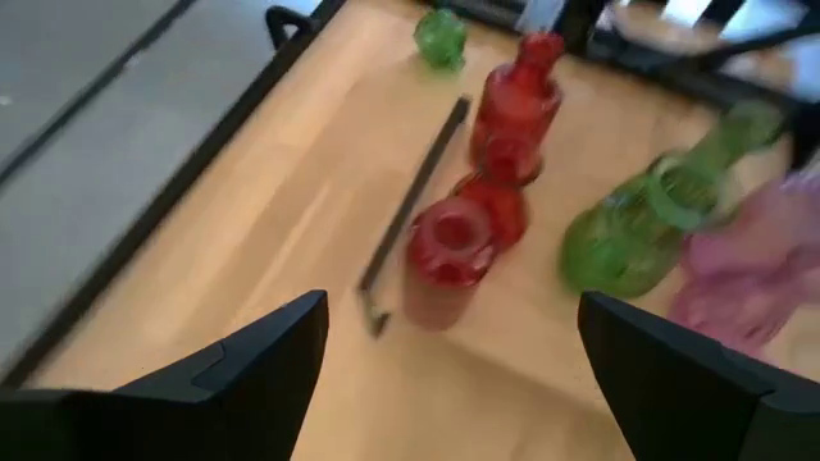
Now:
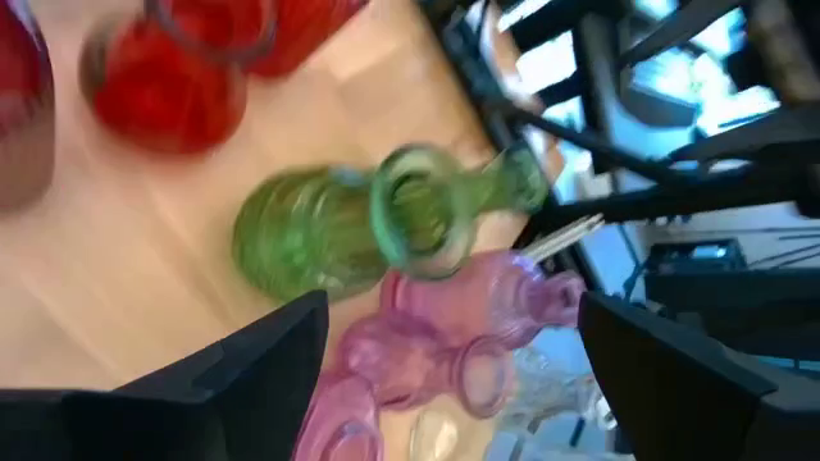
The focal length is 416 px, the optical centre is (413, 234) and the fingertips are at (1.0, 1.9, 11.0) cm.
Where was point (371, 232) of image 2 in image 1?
[662, 221]
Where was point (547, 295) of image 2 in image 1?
out of view
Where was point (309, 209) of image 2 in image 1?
[611, 231]
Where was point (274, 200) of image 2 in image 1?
[581, 237]
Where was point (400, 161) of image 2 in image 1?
[657, 169]
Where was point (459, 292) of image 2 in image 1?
[751, 229]
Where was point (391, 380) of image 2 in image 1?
[738, 319]
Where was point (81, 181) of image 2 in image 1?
[477, 291]
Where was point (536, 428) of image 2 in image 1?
out of view
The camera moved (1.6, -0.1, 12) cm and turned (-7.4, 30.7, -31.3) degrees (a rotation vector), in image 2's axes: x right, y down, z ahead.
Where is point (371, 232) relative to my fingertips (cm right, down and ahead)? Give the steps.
Same point in image 1: (662, 221)
Lens distortion: small
With the camera's turn undone = (662, 221) rotated by (7.4, -30.7, 31.3) degrees = (412, 232)
Parallax in x = 412 - 371 = 41 px
Pixels from centre = 412 - 413 = -1 px
Depth = (focal length * move right - pixels from centre * move ahead) / parallax = (416 * 1.6 - (-1) * 12) / 41 = (665.6 - (-12)) / 41 = 677.6 / 41 = 16.5 cm
Right of the camera = (x - centre x) * depth / focal length = (371 - 413) * 16.5 / 416 = -1.7 cm
Down from the camera = (y - centre y) * depth / focal length = (232 - 234) * 16.5 / 416 = -0.1 cm
From the fingertips = (right, down, depth) - fingertips = (-1.7, -0.1, 16.5) - (1.0, 1.9, 11.0) = (-2.7, -2.0, 5.5) cm
Is that point where the fingertips would close? no
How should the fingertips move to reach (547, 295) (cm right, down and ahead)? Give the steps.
Same point in image 1: out of view, so can't triangulate
Depth ≈ 22.2 cm
Right of the camera = (x - centre x) * depth / focal length = (547 - 413) * 22.2 / 416 = 7.2 cm
Down from the camera = (y - centre y) * depth / focal length = (295 - 234) * 22.2 / 416 = 3.3 cm
From the fingertips = (right, down, depth) - fingertips = (7.2, 3.3, 22.2) - (1.0, 1.9, 11.0) = (6.2, 1.4, 11.2) cm
Is that point where the fingertips would close? no
